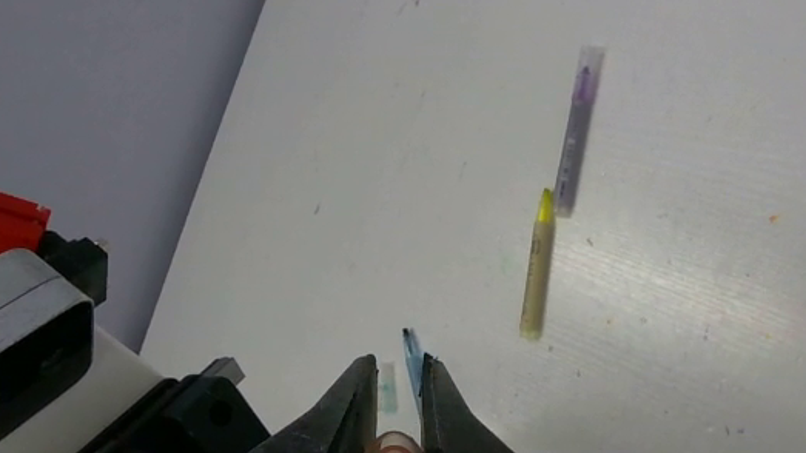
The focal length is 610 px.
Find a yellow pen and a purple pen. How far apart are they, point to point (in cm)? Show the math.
Yellow pen: at (543, 233), depth ≈ 41.9 cm
Purple pen: at (591, 56), depth ≈ 42.7 cm
Offset in the image plane ≈ 13.1 cm
Depth offset = 42.7 - 41.9 = 0.8 cm
Distance = √(offset in the image plane² + depth offset²) = √(13.1² + 0.8²) = 13.1 cm
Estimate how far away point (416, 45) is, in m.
0.54
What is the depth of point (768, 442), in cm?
32.2
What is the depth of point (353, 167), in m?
0.56
